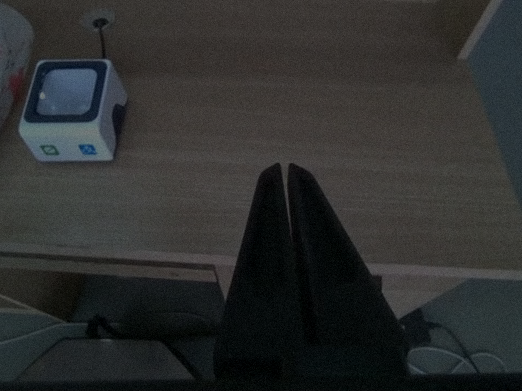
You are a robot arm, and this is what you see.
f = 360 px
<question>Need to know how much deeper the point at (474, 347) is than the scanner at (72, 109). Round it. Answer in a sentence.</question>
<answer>That's about 63 cm.</answer>
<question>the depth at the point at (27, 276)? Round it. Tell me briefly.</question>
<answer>Close to 85 cm.</answer>
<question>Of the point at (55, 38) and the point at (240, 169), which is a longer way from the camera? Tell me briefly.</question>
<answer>Looks like the point at (55, 38).</answer>
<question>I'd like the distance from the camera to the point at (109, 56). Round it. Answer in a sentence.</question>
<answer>I'd say 51 cm.</answer>
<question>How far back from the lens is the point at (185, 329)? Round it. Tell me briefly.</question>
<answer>Somewhere near 101 cm.</answer>
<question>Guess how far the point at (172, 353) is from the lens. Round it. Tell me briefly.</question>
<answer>Maybe 98 cm.</answer>
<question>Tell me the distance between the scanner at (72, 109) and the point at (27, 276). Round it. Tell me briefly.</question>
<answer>roughly 66 cm</answer>
